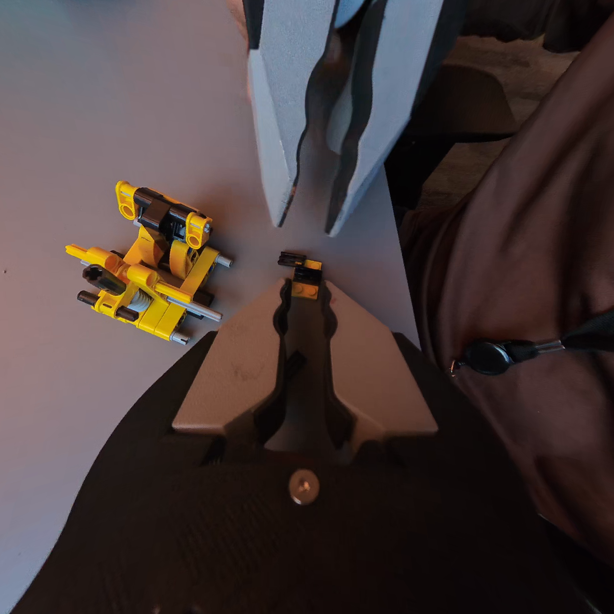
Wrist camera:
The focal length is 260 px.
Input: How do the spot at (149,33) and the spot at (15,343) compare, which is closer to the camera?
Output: The spot at (15,343) is nearer.
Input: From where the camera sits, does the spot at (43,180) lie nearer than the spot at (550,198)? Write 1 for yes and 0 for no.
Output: 1
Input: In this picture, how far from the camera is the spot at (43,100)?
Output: Maybe 15.4 cm.
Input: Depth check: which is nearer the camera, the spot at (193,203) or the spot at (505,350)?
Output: The spot at (193,203), it seems.
